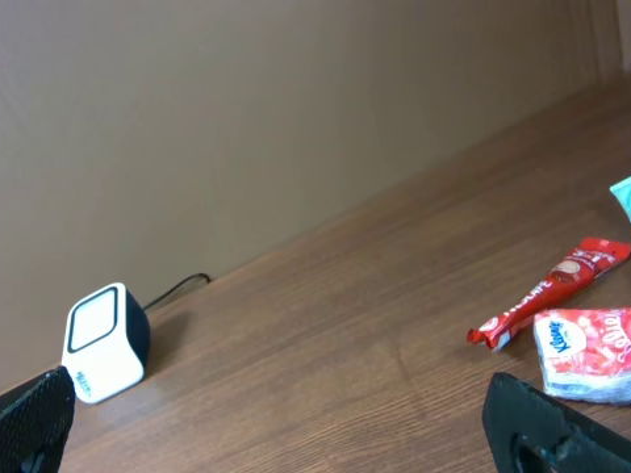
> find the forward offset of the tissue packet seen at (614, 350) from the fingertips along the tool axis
about 4.7 in
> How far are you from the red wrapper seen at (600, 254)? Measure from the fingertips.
about 13.7 in
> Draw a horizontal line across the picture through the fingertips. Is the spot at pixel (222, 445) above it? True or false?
false
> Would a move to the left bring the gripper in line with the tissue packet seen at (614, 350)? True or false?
false
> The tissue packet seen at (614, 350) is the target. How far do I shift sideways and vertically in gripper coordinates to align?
right by 7.4 in / down by 3.4 in
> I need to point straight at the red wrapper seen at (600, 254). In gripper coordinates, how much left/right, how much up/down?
right by 9.9 in / down by 3.2 in
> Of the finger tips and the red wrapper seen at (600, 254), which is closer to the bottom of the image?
the finger tips
